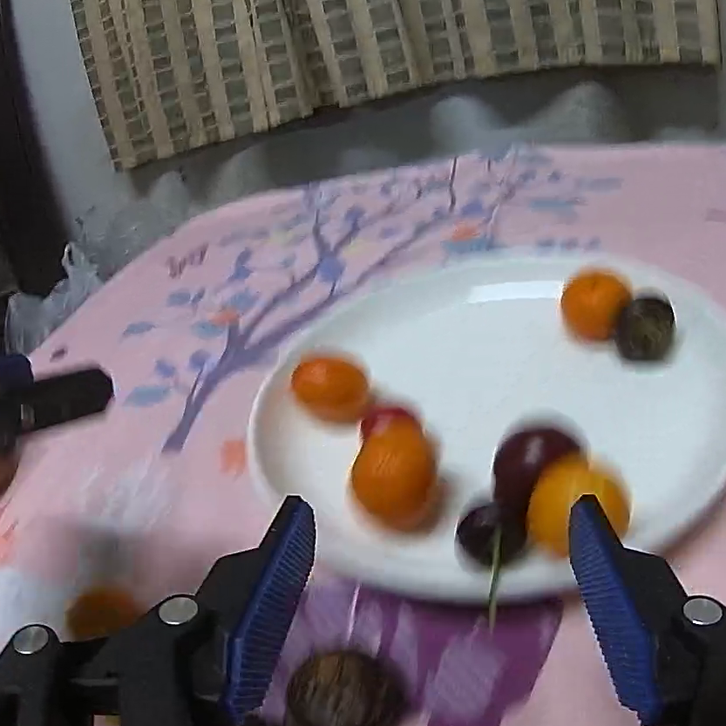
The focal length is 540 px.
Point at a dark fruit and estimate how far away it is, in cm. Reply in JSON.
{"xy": [646, 329], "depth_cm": 27.3}
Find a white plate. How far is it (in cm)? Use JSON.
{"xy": [471, 341], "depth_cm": 33.9}
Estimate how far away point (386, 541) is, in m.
0.222
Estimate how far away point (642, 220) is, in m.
0.450
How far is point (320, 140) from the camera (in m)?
1.111
